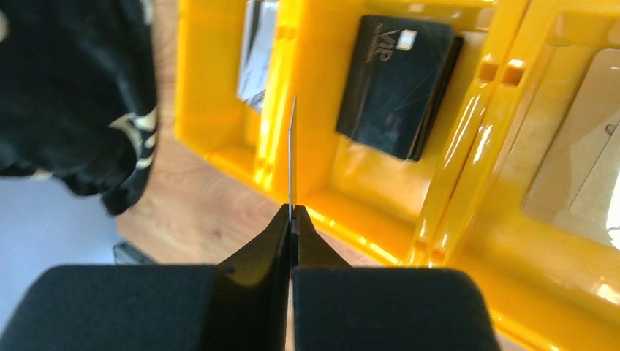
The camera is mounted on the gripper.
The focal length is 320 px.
The range from the camera to pixel [233, 24] is 28.4 centimeters.
The extra depth of pixel [200, 189] over pixel [453, 227] is 27.2 centimeters.
The distance from the camera to pixel [207, 216] is 42.5 centimeters.
In this photo, of pixel [49, 82] and pixel [301, 49], the more distant one is pixel [49, 82].
Pixel [96, 93] has a depth from the camera of 39.6 centimeters.
Pixel [233, 24] lies at a distance from pixel [301, 49] of about 12.5 centimeters.
